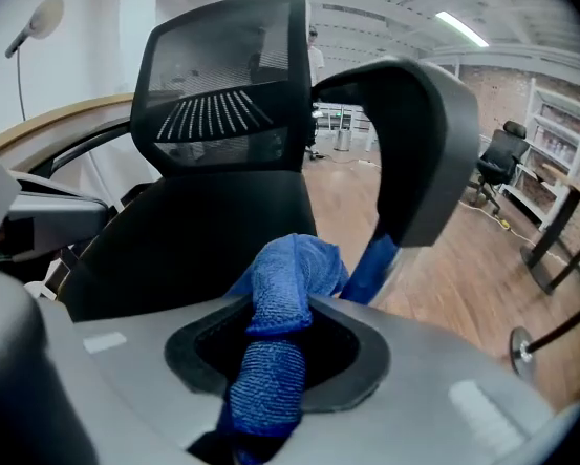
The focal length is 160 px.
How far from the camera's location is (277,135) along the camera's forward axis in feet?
1.082

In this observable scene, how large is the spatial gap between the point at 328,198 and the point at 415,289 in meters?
0.826

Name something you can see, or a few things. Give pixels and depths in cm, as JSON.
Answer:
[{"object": "cloth", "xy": [282, 297], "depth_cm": 8.7}, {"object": "seat", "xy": [201, 228], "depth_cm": 27.2}]

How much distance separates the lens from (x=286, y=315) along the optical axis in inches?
3.09

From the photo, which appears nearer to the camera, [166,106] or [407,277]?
[166,106]

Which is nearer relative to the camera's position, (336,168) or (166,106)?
(166,106)

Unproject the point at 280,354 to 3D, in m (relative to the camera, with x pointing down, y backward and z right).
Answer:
(0.061, -0.071, -0.004)

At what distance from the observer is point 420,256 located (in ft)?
2.492

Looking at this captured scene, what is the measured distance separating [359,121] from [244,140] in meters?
3.385

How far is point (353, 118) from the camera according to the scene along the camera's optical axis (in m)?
2.599

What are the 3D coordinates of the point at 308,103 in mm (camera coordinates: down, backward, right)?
(-259, -262, 41)

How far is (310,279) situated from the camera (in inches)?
4.55

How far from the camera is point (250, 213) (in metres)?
0.297

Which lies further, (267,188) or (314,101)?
(267,188)

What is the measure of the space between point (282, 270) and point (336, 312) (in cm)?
4.2

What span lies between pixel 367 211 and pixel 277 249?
3.679 ft

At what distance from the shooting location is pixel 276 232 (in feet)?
0.858

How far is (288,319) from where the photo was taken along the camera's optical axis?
7.7cm
